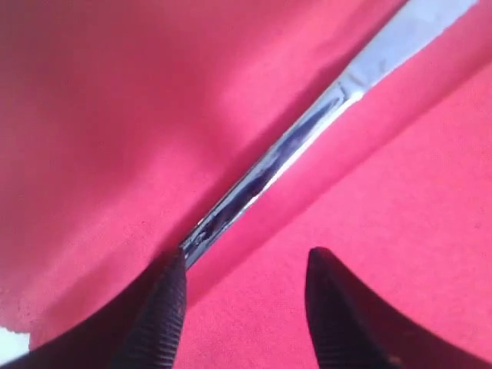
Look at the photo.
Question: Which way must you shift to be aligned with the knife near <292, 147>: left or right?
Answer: Right, I think.

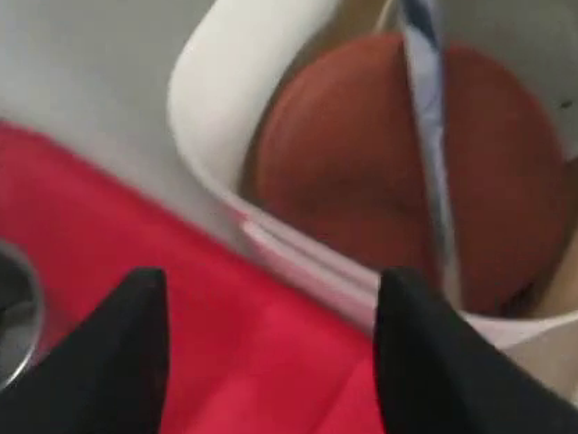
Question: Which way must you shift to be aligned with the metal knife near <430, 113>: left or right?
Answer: Right, I think.

